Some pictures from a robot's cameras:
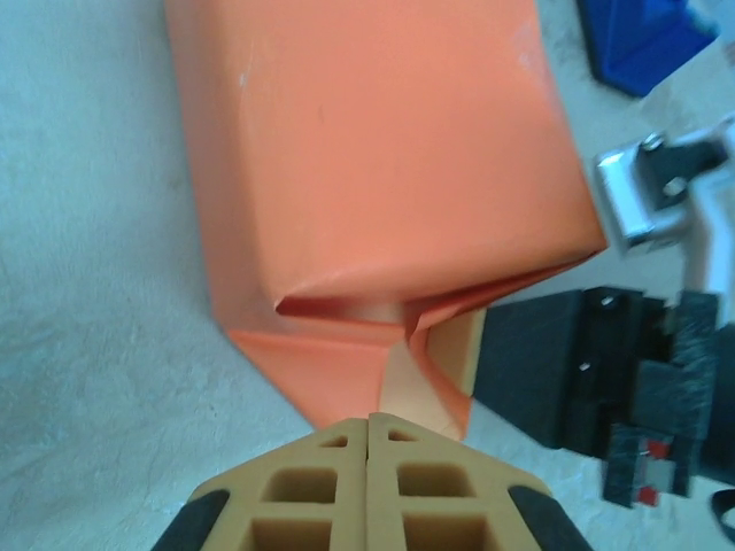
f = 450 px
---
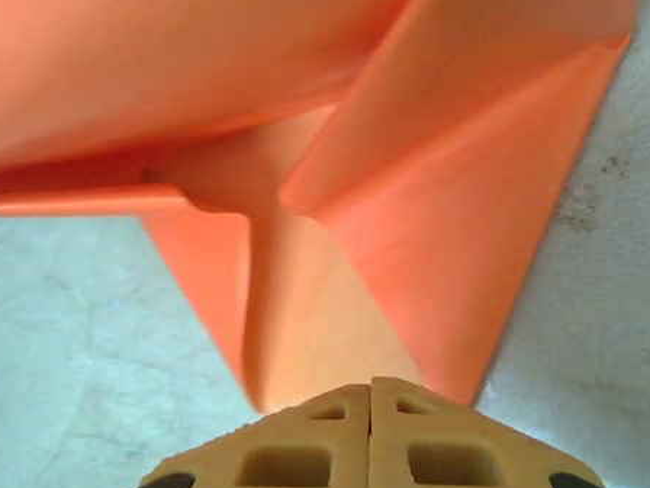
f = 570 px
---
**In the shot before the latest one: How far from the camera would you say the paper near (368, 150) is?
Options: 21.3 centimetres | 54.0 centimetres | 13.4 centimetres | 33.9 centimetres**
13.4 centimetres

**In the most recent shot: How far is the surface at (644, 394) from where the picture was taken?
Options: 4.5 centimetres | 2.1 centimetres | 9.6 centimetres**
9.6 centimetres

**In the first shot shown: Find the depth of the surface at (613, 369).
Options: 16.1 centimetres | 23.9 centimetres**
16.1 centimetres

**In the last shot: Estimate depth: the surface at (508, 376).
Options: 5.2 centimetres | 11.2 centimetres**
11.2 centimetres

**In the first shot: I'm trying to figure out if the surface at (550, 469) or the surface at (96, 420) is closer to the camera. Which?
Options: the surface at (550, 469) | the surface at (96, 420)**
the surface at (96, 420)

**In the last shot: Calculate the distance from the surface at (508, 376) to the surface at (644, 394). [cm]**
2.5 centimetres

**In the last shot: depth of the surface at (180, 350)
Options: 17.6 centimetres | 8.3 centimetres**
17.6 centimetres

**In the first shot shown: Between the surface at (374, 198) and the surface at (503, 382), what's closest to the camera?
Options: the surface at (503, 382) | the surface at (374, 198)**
the surface at (374, 198)

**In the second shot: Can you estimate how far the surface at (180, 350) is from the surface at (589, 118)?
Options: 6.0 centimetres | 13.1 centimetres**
13.1 centimetres

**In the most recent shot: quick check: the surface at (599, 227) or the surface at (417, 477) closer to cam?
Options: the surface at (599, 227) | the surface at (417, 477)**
the surface at (417, 477)

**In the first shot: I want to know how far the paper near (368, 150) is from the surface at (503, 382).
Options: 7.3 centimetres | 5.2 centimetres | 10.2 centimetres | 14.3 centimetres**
10.2 centimetres

